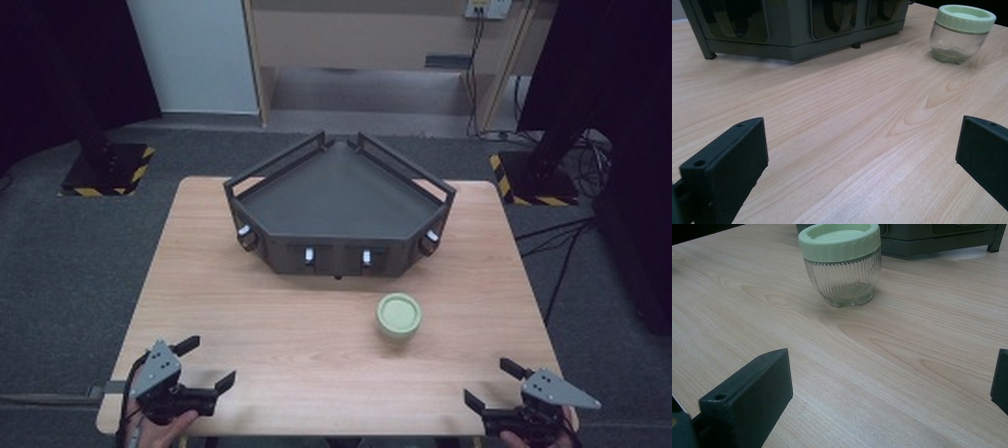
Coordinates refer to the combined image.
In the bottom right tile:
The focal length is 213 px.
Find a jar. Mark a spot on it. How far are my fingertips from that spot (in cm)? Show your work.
Where the fingertips would meet: at (888, 353), depth ≈ 11.2 cm
Jar: at (842, 263), depth ≈ 18.8 cm
Forward = object depth - fingertip depth = 18.8 - 11.2 = 7.6 cm
Right of the fingertips ≈ -3.5 cm
Down from the fingertips ≈ -7.5 cm
Straight-line distance = sqrt(forward^2 + right^2 + down^2) = sqrt(7.6^2 + (-3.5)^2 + (-7.5)^2) = 11.2 cm
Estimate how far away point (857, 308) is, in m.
0.232
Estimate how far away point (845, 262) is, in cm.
18.8
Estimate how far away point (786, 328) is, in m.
0.217
